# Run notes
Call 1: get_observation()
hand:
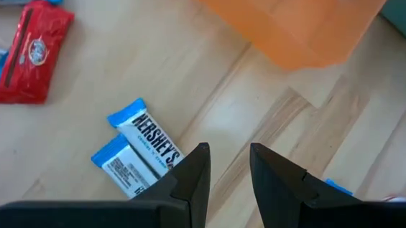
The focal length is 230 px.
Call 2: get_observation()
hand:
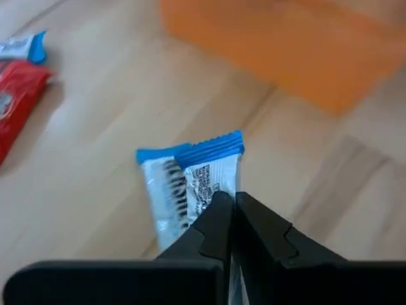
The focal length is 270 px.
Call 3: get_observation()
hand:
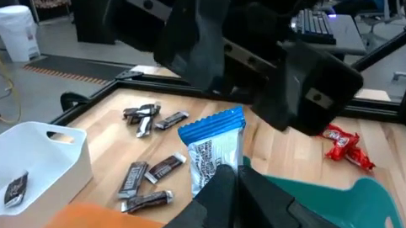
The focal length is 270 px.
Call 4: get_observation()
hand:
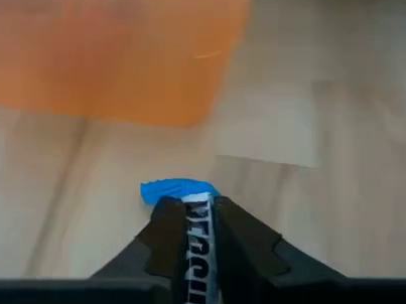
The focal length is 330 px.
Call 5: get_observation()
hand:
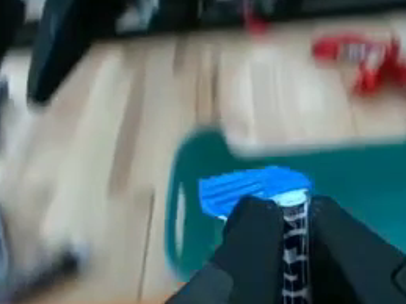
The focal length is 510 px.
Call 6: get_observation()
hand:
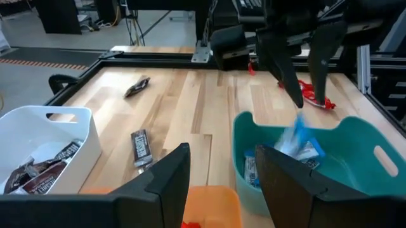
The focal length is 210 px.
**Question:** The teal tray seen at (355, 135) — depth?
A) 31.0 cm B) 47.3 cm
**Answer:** A

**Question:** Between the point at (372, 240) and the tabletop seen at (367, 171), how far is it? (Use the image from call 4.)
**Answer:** 2.7 cm

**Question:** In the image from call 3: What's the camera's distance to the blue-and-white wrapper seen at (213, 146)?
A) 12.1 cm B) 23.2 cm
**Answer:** A

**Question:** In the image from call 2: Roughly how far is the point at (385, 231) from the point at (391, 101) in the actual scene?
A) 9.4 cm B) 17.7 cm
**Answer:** A

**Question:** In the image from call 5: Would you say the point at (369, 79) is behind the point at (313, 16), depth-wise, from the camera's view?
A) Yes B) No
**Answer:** B

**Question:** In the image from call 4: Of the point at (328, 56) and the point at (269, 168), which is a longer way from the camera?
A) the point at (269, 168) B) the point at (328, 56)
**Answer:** B

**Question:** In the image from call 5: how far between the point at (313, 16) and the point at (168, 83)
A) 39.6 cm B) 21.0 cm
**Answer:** B

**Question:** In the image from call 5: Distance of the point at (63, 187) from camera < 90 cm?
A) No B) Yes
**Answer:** B

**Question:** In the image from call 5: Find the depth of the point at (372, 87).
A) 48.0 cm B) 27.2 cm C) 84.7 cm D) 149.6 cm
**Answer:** A

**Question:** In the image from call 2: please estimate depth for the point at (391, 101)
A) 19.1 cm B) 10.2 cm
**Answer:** A

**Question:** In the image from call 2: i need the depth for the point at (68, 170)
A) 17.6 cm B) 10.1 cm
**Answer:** A

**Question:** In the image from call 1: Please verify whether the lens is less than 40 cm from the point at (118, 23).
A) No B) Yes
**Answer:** B

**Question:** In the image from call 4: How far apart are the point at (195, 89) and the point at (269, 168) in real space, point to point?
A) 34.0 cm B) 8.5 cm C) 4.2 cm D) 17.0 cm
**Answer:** C

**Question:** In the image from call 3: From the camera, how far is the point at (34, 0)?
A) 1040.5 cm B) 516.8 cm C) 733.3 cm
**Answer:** B

